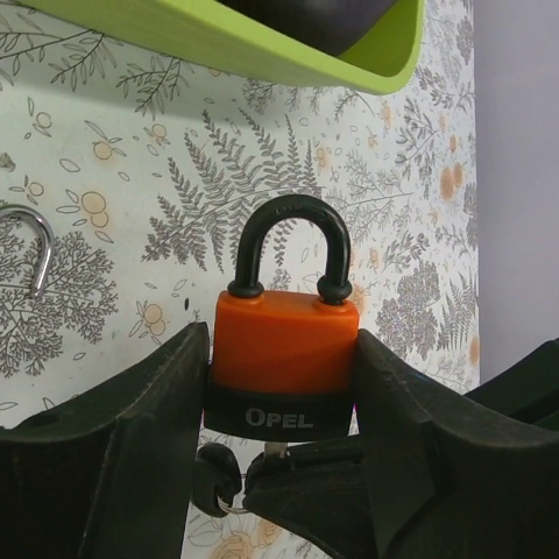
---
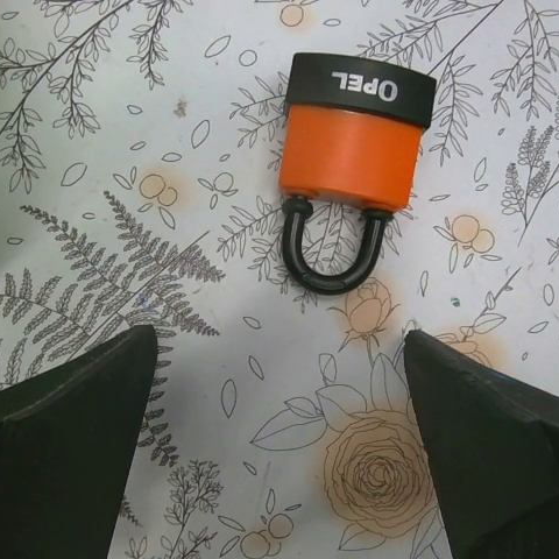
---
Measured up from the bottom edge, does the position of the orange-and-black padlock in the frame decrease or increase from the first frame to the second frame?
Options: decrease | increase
increase
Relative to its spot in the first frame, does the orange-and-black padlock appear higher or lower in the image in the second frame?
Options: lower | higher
higher
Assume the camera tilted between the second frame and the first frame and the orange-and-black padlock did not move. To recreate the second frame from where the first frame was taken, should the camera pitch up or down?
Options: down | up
down
